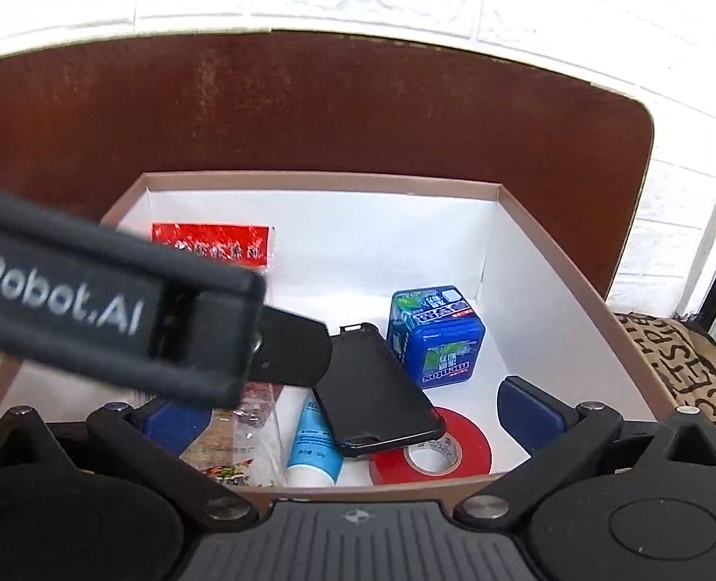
Operator: Tell me how far into the scene the phone case at [375, 398] sits, measured from the camera. Measure in millimeters.
Robot: I'd say 282 mm.
Operator: Work out how far the point at [225, 16] is from the camera's viewpoint. Measure in millimeters.
Robot: About 306 mm.
Operator: Say the depth of the insole packet at [215, 245]. Measure in millimeters.
Robot: It's about 354 mm away.
